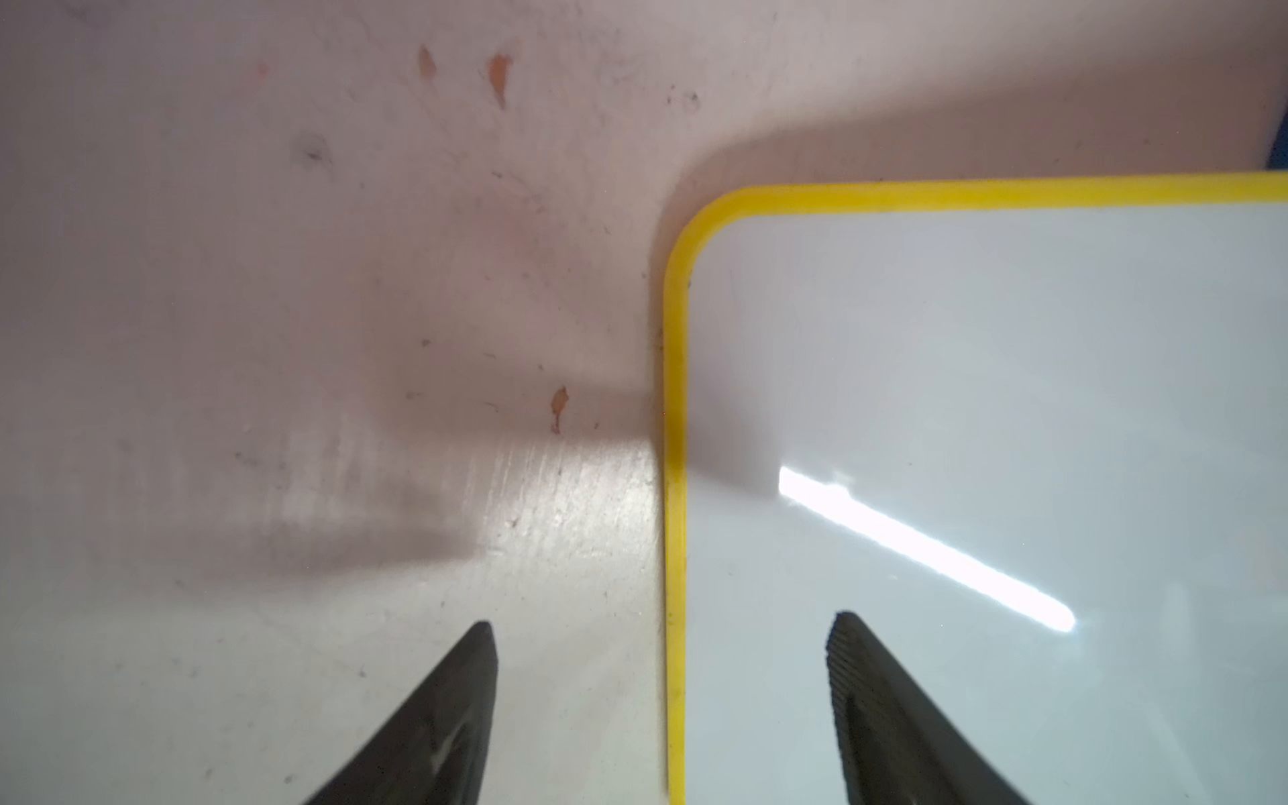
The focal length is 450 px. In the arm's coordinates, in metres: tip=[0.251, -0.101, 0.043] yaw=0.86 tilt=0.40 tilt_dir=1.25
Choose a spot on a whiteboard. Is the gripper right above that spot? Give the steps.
Whiteboard: at (977, 376)
Spot straight below the gripper: (602, 550)
Offset right in the picture ≈ 0.121 m
Offset up in the picture ≈ 0.038 m
Picture right, in the arm's axes = (cos(yaw), sin(yaw)) = (cos(0.86), sin(0.86)) = (0.652, 0.758)
Picture up, in the arm's axes = (-sin(yaw), cos(yaw)) = (-0.758, 0.652)
Move = offset right * picture right + offset up * picture up = 0.121 * (0.652, 0.758) + 0.038 * (-0.758, 0.652) = (0.050, 0.116) m
Goal = tip + move = (0.251, -0.101) + (0.050, 0.116) = (0.301, 0.015) m
Distance to move = sqrt(0.050^2 + 0.116^2) = 0.126 m
Lined up (within 0.02 m)? 0.126 >= 0.02, so no
